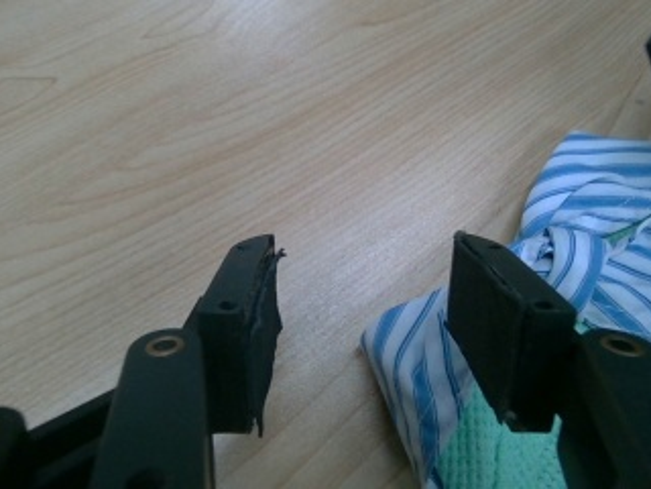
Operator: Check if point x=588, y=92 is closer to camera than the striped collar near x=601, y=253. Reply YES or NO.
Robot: NO.
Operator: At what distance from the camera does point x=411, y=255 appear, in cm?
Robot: 14.8 centimetres.
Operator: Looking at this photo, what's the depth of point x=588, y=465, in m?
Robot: 0.062 metres.
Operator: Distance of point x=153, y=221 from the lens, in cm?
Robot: 14.5 centimetres.
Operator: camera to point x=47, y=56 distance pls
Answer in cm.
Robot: 16.9 centimetres.
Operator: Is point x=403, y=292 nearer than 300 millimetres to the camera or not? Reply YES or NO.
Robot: YES.
